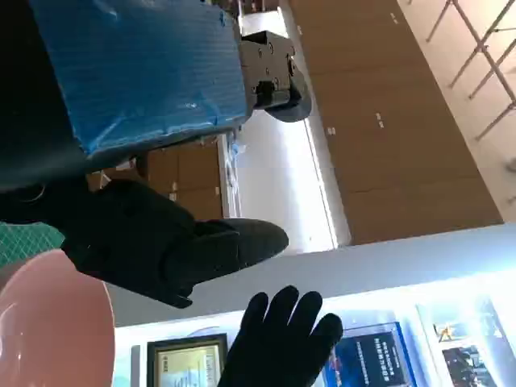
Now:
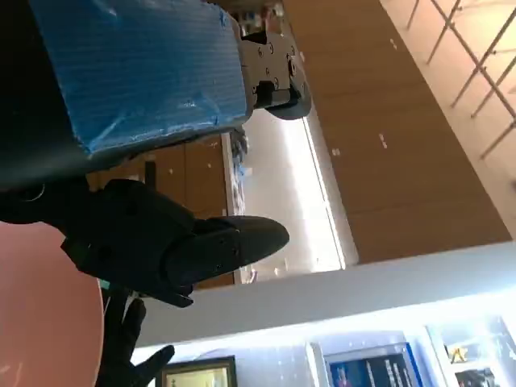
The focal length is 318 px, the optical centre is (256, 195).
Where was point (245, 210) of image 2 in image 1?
[238, 190]
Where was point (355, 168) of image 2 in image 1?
[350, 147]
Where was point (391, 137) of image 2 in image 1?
[388, 116]
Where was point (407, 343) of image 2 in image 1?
[397, 323]
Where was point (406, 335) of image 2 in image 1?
[397, 315]
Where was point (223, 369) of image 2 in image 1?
[215, 347]
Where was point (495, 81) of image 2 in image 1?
[495, 61]
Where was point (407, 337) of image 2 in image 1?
[397, 316]
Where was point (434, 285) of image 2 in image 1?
[427, 267]
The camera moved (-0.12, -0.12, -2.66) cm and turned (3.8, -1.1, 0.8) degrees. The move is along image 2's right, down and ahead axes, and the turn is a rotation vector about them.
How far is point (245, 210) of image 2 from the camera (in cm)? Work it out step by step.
In image 1: (238, 190)
Lens distortion: small
Without the rotation = (238, 190) rotated by (-3.8, 1.1, -0.8) degrees = (244, 211)
Disparity in x = 244 - 245 = -1 px, too small to triangulate
Depth by eye ~ 229.6 cm
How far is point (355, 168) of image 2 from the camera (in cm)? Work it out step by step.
In image 1: (350, 147)
Lens distortion: small
Without the rotation = (350, 147) rotated by (-3.8, 1.1, -0.8) degrees = (355, 167)
Disparity in y = 167 - 168 = -1 px, too small to triangulate
Depth by eye ~ 217.7 cm
